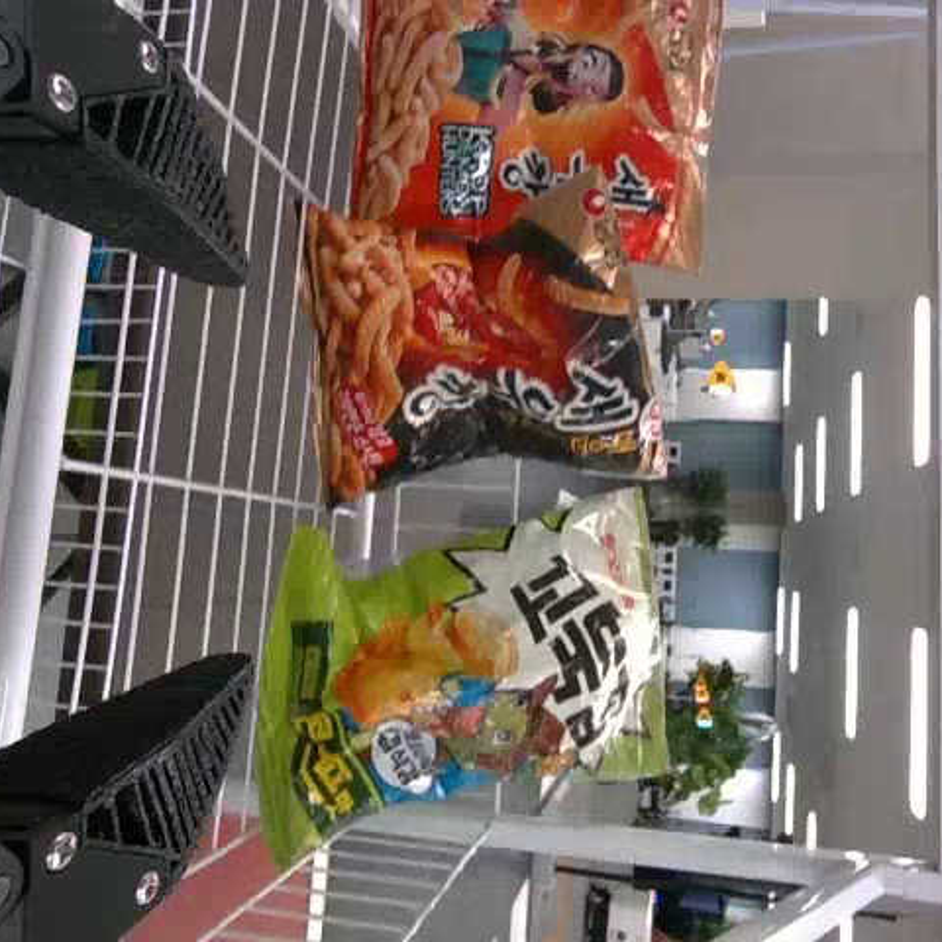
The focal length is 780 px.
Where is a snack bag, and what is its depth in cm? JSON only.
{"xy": [495, 99], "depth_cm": 44.2}
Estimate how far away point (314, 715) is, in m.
0.37
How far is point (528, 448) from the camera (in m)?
0.44
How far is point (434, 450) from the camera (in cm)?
42.9
